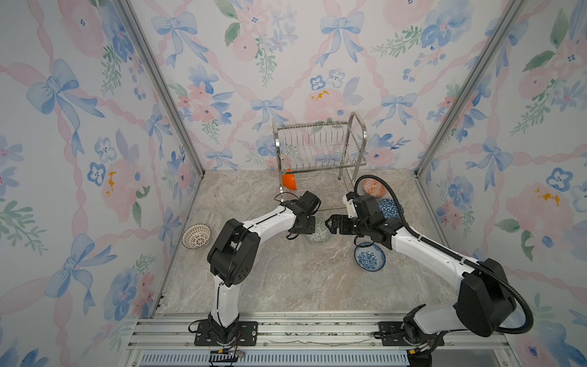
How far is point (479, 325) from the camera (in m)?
0.436
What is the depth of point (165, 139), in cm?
93.0
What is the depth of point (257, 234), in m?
0.532
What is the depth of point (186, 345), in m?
0.738
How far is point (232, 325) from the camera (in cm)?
66.5
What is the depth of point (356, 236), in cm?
74.9
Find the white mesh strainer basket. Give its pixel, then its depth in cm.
(196, 236), 96.7 cm
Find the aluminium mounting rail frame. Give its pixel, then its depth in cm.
(282, 343), 74.3 cm
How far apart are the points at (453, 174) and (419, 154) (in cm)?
21.8
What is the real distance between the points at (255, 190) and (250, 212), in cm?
13.8
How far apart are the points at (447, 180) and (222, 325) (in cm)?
106.7
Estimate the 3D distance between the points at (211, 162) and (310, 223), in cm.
68.0
